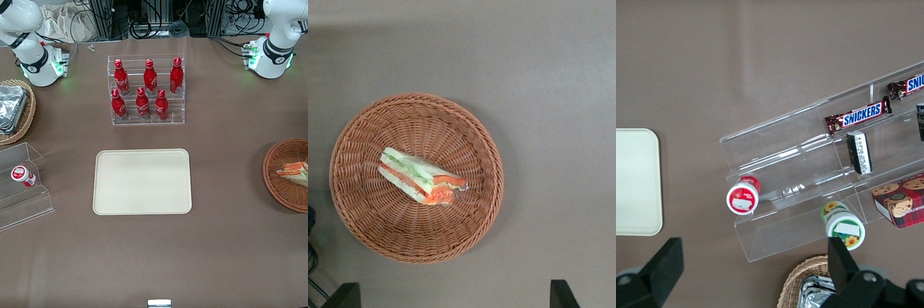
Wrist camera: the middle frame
estimated depth of the point at (554, 286) ... 14 cm
true distance the sandwich at (420, 177) to the round reddish-brown basket at (366, 203) ... 17 cm
range the point at (464, 44) to the point at (554, 286) ... 51 cm
depth reading for the point at (385, 130) ... 60 cm
closest between the round reddish-brown basket at (366, 203) and the sandwich at (420, 177) ... The sandwich
the point at (389, 11) distance from lens ... 59 cm
the point at (324, 274) distance from the point at (385, 130) ... 31 cm
the point at (389, 11) distance from the point at (316, 48) ... 14 cm
